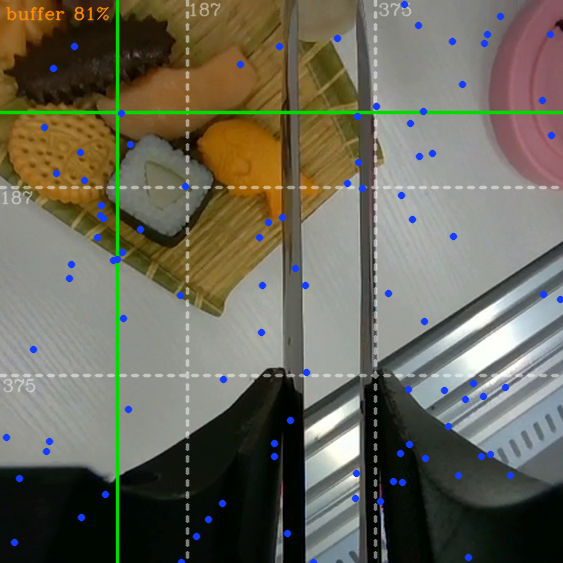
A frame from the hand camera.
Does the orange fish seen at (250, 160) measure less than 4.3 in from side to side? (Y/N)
Y
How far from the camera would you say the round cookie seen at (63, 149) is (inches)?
9.2 in
